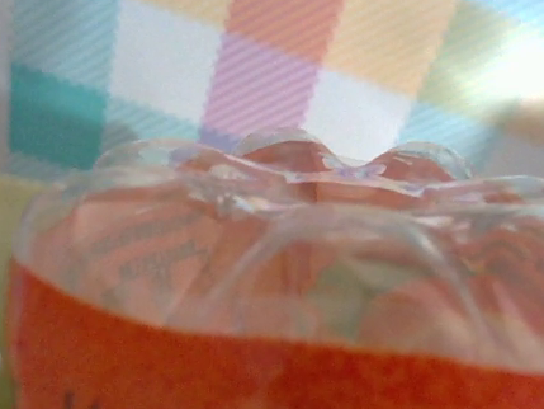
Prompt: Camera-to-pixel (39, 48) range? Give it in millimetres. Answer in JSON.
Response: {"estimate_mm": 457}

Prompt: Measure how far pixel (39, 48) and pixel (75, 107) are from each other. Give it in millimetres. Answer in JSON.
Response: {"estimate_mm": 55}

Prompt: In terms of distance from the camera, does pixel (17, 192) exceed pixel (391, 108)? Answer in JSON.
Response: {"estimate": false}

